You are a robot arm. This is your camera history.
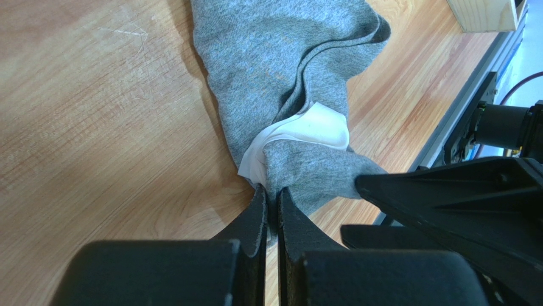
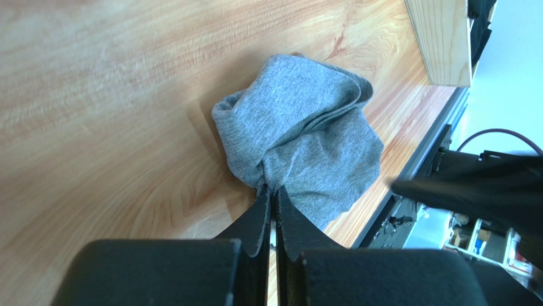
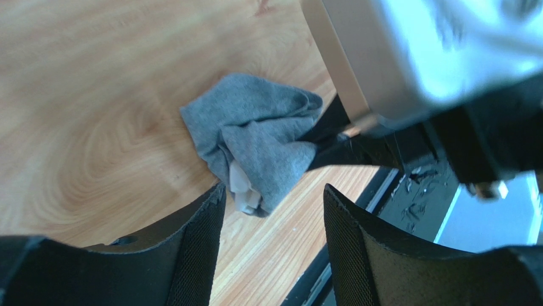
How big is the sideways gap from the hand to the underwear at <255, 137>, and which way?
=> 0.5 in left
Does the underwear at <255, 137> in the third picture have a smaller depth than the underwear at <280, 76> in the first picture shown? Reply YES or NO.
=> NO
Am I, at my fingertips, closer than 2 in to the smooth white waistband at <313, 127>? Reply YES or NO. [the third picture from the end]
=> YES
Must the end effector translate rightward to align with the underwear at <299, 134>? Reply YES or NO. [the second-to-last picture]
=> YES
